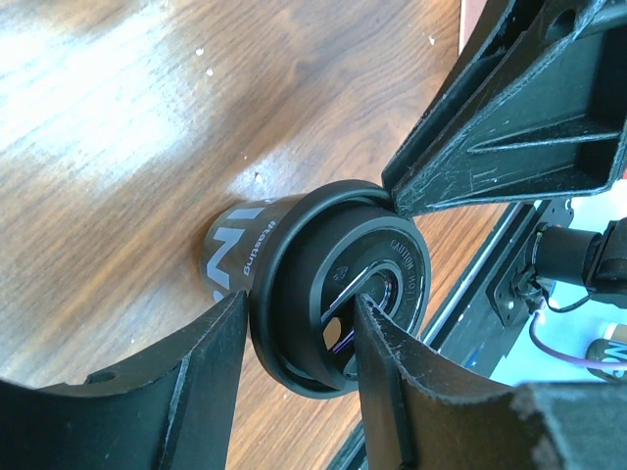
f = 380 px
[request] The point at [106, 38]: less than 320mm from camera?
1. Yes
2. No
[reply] 1
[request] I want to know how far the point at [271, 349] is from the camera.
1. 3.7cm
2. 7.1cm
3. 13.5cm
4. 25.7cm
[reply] 3
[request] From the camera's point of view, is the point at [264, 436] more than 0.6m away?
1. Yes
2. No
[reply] 2
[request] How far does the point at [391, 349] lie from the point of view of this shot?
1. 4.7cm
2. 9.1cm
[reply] 2
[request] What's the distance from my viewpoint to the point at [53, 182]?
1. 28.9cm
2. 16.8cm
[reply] 2
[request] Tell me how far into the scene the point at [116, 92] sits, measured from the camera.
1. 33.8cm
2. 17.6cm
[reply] 2
